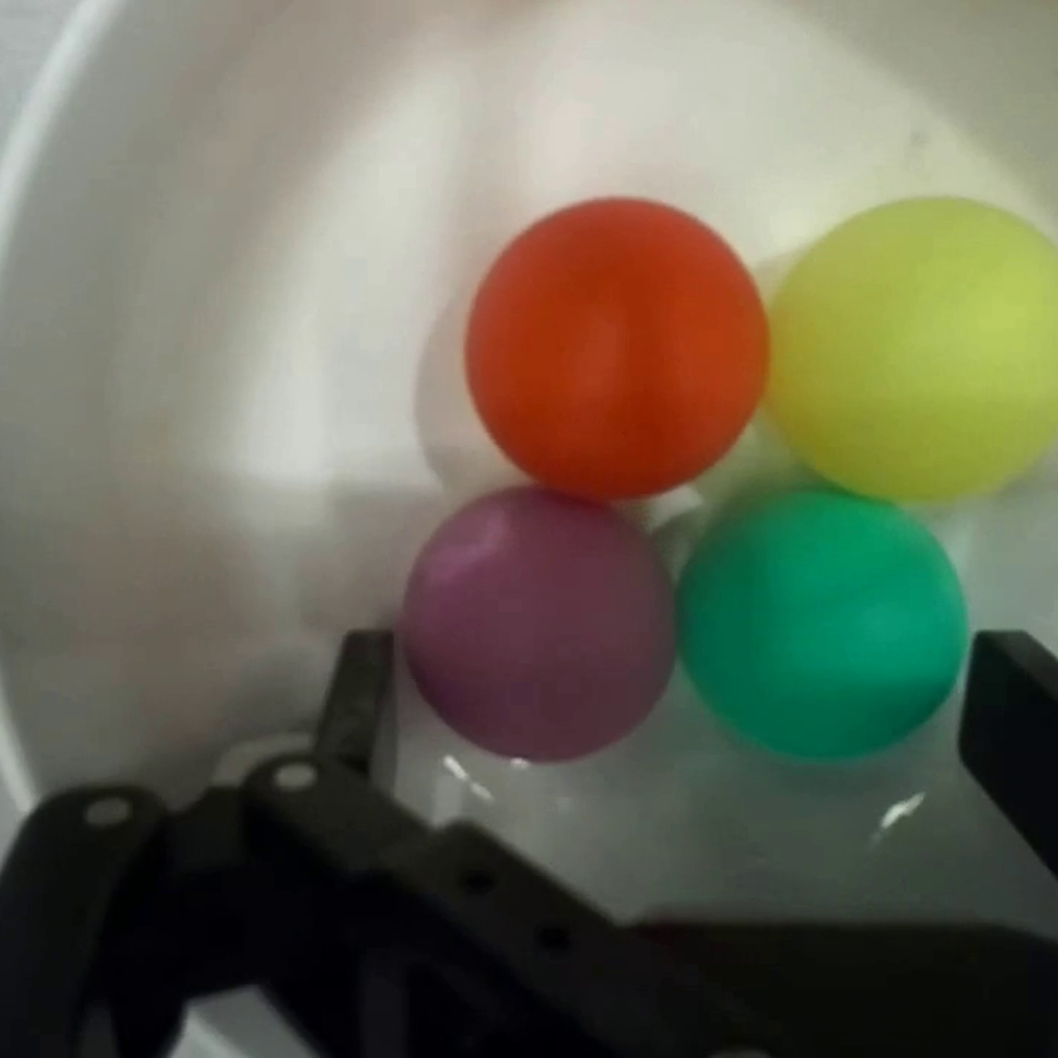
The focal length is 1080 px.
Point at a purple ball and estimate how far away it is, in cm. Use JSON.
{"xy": [540, 623], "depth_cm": 14.9}
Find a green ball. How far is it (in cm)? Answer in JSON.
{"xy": [823, 623], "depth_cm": 14.9}
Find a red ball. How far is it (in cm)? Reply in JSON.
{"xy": [617, 350], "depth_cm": 13.2}
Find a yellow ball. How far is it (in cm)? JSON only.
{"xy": [930, 350], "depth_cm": 13.6}
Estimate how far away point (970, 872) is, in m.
0.170
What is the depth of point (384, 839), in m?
0.101
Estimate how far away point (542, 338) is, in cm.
13.4
